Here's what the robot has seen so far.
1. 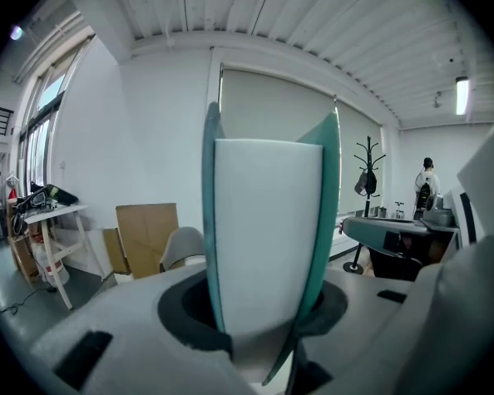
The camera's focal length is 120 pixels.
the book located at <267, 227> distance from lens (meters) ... 0.056
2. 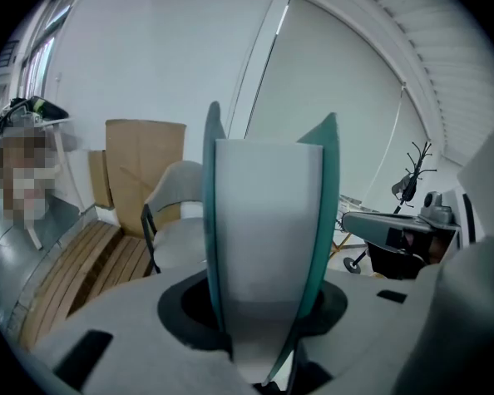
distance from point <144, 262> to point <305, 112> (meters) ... 1.774
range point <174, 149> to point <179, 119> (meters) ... 0.193
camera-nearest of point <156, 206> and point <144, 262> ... point <156, 206>
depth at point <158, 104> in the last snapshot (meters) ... 0.588
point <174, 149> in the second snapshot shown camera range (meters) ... 0.724
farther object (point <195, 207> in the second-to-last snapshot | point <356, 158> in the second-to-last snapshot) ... point <356, 158> in the second-to-last snapshot
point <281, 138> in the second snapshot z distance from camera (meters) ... 0.965
